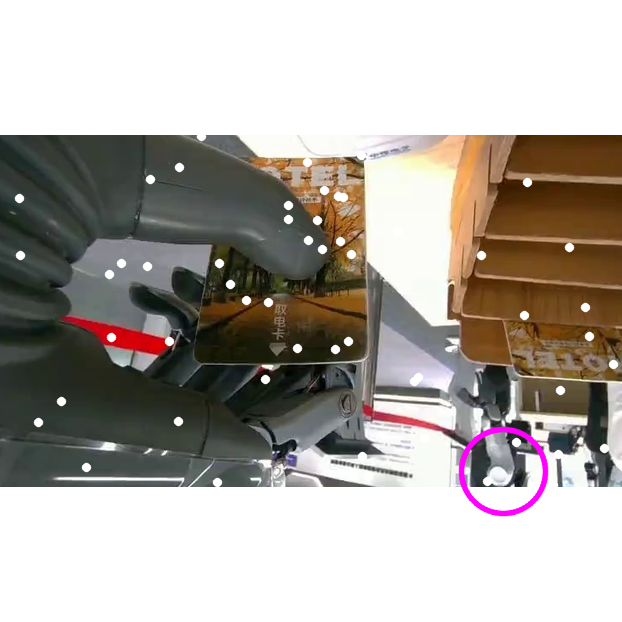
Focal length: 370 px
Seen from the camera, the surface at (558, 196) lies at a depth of 16.9 cm.
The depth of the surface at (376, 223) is 34.8 cm.
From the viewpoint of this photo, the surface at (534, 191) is 17.2 cm away.
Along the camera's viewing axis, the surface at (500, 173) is 14.5 cm out.
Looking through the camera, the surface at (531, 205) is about 16.9 cm away.
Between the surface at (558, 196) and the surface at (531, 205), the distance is 1.3 cm.
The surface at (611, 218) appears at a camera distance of 16.2 cm.
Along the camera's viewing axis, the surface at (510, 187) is 17.4 cm out.
